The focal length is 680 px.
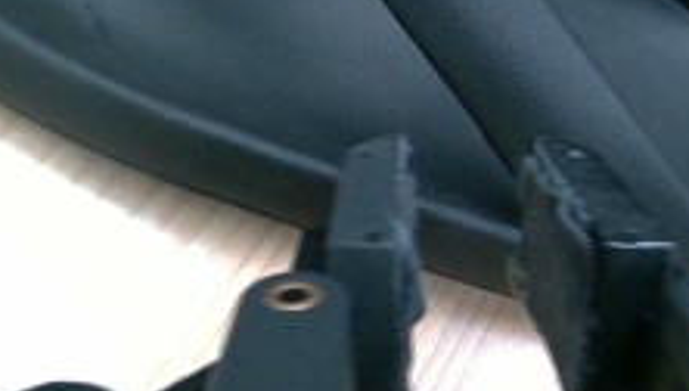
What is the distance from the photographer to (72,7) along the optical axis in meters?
0.134

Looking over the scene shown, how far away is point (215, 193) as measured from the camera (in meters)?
0.139

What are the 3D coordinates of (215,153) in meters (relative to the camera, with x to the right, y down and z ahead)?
(-0.024, -0.008, 0.132)

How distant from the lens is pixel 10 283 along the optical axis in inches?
5.03

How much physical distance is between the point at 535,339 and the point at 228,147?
86 mm

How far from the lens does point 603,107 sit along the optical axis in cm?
11.4

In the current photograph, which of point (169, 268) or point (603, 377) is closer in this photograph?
point (603, 377)

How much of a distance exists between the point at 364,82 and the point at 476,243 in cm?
4.4

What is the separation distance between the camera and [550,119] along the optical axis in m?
0.110

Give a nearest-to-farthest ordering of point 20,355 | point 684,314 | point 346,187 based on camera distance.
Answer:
point 684,314 < point 346,187 < point 20,355

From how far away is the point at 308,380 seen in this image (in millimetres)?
62

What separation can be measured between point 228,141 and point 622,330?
8.0 centimetres

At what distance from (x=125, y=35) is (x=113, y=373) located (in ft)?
0.213

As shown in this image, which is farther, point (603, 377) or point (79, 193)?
point (79, 193)

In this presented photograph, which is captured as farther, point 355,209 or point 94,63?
point 94,63

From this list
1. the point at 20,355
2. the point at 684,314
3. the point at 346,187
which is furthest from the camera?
the point at 20,355

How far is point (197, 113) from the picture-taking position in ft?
0.429

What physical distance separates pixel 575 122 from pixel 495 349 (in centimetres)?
6.4

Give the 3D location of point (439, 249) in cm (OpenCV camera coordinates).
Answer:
(1.9, 1.1, 13.4)

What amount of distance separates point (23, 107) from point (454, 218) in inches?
3.32

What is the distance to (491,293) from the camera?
15.9cm

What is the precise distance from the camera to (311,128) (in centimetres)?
13.1

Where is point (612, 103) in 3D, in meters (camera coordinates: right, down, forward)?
(0.048, -0.016, 0.115)
